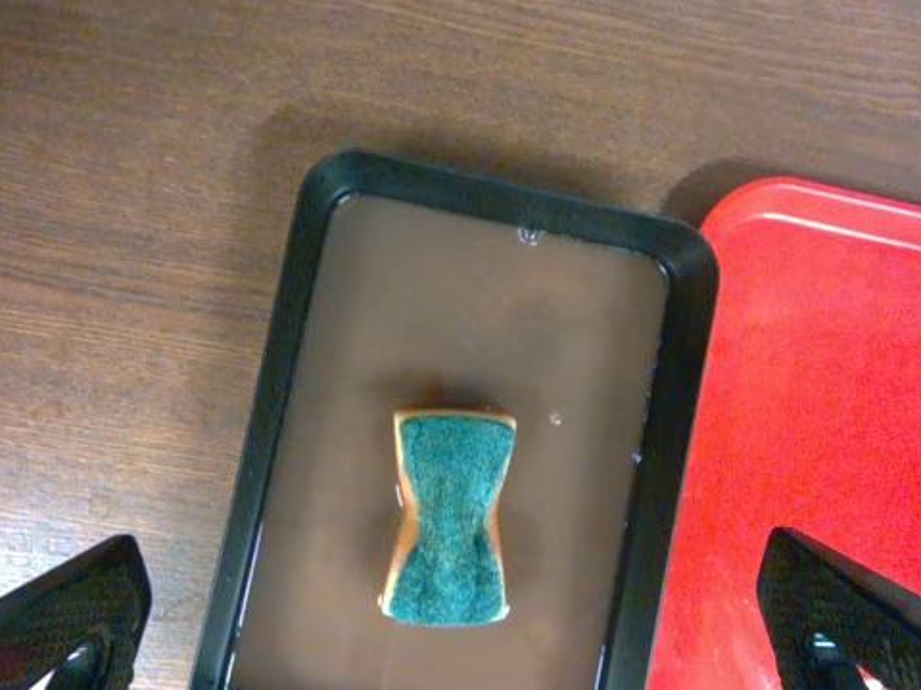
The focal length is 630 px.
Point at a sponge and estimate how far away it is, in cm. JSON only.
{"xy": [453, 443], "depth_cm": 27.2}
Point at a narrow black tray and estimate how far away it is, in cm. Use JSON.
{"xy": [352, 173], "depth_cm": 28.4}
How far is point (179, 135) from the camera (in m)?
0.305
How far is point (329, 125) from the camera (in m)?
0.310
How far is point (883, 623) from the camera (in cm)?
6.9
